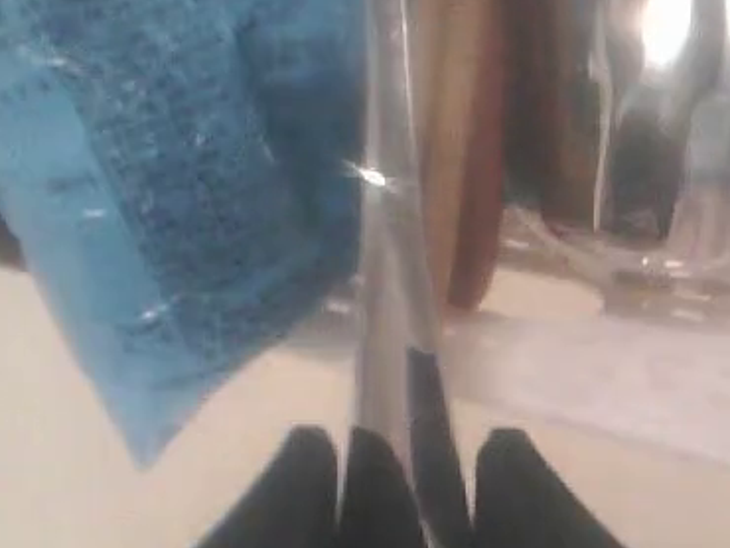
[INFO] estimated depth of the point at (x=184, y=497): 14 in
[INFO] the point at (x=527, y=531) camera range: 4 in
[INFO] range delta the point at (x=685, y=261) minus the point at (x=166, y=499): -8 in
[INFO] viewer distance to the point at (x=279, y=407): 12 in
